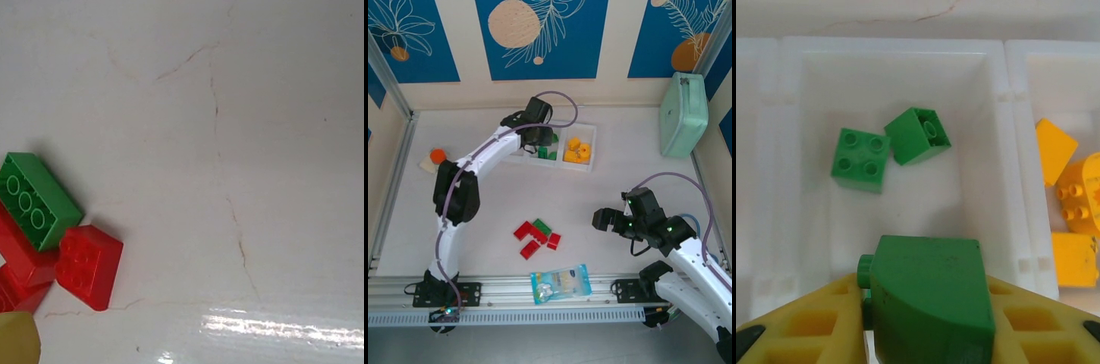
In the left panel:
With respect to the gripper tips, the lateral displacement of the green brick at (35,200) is 13.2 cm left.
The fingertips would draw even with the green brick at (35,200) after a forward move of 15.8 cm.
